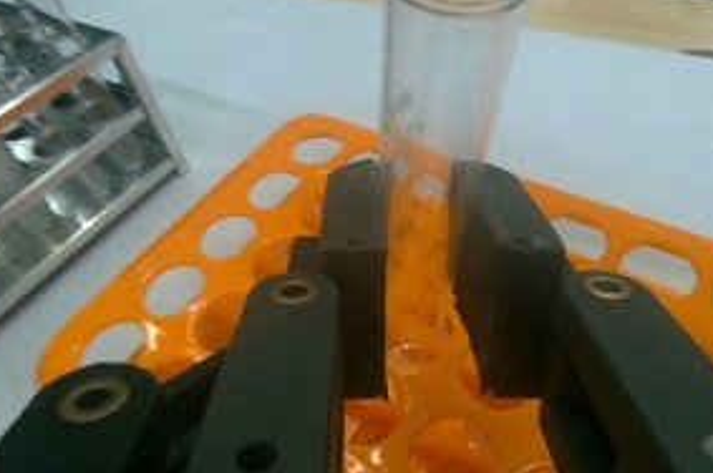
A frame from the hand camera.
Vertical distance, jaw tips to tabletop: 3.2 in
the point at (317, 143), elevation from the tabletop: 1.7 in
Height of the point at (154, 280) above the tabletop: 1.7 in
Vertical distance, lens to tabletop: 6.7 in
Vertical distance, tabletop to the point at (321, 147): 1.7 in
